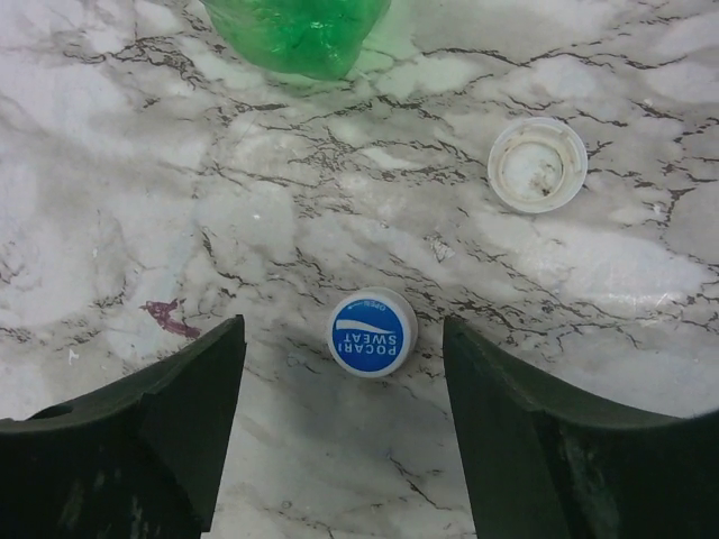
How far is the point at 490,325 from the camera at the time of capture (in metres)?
0.155

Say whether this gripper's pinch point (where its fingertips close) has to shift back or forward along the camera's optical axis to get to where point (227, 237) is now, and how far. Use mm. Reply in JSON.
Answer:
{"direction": "forward", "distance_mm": 25}

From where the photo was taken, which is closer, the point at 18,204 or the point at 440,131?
the point at 440,131

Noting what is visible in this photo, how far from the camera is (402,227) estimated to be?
16.1 centimetres

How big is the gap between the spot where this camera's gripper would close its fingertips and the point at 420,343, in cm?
3.0

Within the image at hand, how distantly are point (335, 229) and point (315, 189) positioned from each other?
1.7 cm

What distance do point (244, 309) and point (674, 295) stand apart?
6.01 inches

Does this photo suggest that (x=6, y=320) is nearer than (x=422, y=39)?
No

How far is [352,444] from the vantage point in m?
0.165

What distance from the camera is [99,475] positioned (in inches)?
2.41

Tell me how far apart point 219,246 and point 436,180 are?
88mm

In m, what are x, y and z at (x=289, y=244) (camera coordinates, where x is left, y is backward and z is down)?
(0.028, -0.169, -0.011)

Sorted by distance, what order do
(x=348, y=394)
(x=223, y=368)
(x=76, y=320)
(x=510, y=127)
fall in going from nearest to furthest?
(x=223, y=368), (x=510, y=127), (x=348, y=394), (x=76, y=320)

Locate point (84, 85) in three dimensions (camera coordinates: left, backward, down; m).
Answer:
(0.119, -0.186, -0.080)

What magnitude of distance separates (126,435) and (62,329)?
151 mm

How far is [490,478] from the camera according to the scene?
3.15 inches

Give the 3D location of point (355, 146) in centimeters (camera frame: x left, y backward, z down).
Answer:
(0.3, -16.4, -4.7)

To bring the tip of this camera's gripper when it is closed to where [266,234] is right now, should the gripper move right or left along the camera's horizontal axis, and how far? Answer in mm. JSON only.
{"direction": "left", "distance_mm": 31}

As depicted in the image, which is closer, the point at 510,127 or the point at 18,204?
the point at 510,127

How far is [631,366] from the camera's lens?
0.147 meters

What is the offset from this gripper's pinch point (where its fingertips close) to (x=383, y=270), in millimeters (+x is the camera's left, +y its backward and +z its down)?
(-13, -13, -20)

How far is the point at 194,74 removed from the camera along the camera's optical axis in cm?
17.6

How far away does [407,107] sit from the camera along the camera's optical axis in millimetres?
160

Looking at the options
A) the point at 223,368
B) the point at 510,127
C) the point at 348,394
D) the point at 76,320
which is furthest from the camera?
the point at 76,320

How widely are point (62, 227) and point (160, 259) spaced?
0.050 m

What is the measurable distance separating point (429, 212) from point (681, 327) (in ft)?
0.300

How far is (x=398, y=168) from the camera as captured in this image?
16.1cm
